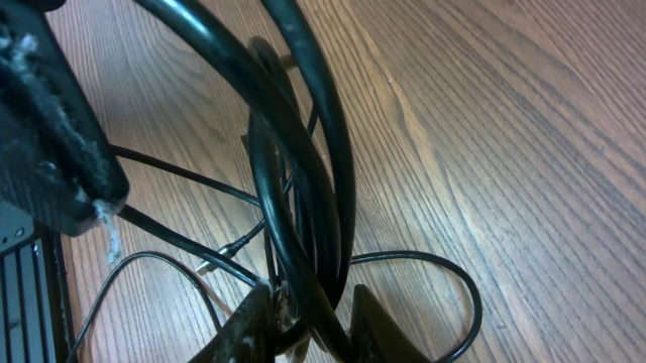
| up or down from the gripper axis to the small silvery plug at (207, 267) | Down. |
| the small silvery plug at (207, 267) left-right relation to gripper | Left. |
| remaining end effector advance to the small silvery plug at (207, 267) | 0.158 metres. |
